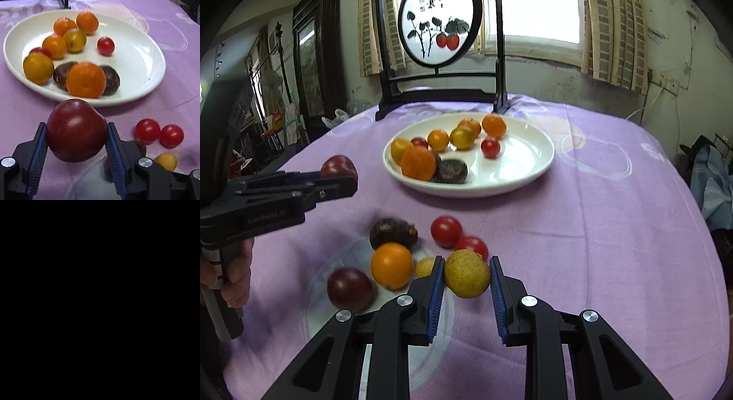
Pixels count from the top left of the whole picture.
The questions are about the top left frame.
**Question:** How wide do my fingers need to spread to hold the dark red plum located at (76, 130) (inches)?
**Answer:** 1.4 inches

**Question:** depth from camera for the white plate located at (141, 77)
Report lengths in inches.
**Answer:** 10.6 inches

**Question:** Estimate the distance that separates the dark red plum located at (76, 130) and the white plate located at (141, 77). Report lengths in inches.
**Answer:** 7.9 inches

